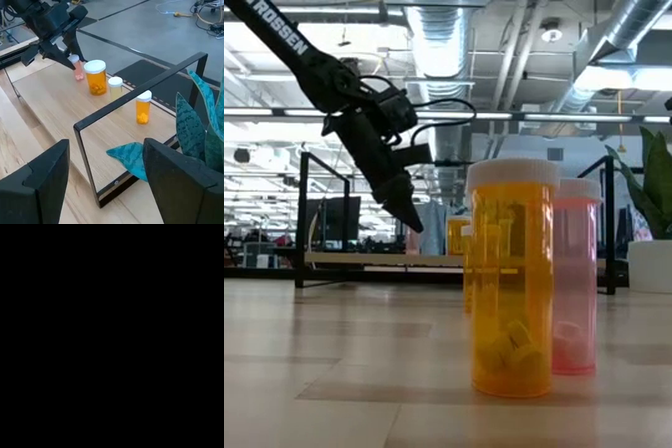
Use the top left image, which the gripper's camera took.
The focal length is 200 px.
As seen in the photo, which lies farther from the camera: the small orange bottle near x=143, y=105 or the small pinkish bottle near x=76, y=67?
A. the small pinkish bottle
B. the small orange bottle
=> A. the small pinkish bottle
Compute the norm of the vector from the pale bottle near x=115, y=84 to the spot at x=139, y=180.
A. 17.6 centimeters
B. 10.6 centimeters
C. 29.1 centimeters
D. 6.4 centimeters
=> A. 17.6 centimeters
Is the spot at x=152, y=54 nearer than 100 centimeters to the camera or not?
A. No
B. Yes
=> A. No
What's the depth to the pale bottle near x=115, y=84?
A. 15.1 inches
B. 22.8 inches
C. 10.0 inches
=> A. 15.1 inches
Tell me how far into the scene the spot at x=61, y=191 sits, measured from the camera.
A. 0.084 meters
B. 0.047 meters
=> A. 0.084 meters
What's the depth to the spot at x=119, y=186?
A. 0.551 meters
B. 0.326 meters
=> B. 0.326 meters
